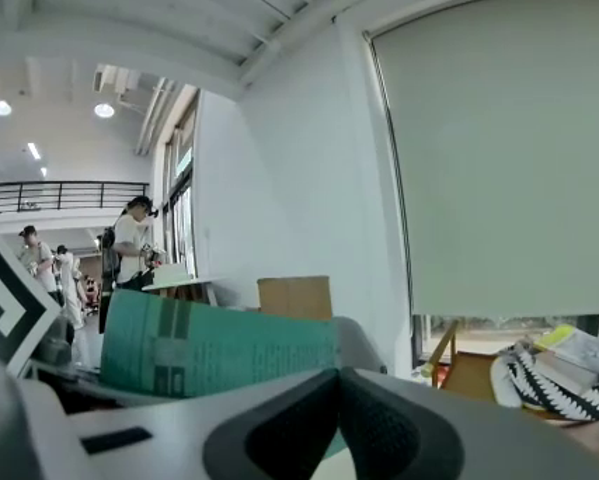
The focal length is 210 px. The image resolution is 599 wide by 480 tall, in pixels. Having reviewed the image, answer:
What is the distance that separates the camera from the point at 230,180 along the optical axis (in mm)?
1961

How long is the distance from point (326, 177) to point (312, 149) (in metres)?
0.223

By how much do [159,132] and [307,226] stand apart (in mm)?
7028

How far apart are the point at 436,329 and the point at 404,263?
0.512 m

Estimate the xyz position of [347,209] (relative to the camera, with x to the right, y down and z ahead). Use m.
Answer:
(0.238, -0.156, 1.052)

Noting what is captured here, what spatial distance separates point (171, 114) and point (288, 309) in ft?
20.368

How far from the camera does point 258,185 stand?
5.312 feet

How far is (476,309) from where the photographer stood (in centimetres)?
74.0

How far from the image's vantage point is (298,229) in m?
1.302

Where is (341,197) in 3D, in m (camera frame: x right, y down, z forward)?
(0.214, -0.226, 1.080)

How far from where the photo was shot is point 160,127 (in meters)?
5.559

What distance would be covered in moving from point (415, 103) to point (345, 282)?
42.00 inches

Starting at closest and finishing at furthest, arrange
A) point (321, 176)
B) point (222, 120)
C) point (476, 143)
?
point (476, 143) → point (321, 176) → point (222, 120)

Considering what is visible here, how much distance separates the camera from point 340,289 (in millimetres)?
1071

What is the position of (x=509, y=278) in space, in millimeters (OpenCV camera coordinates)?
(918, 146, 641)

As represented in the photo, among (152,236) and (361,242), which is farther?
(152,236)

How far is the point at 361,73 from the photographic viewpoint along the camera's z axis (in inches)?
39.05

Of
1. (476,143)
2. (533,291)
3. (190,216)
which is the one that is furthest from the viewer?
(190,216)

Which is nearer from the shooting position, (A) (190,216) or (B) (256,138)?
(B) (256,138)

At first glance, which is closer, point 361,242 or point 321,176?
point 361,242

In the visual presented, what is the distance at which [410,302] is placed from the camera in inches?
38.74

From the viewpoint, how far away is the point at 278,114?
4.849 feet

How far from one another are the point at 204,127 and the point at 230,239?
5.687 feet
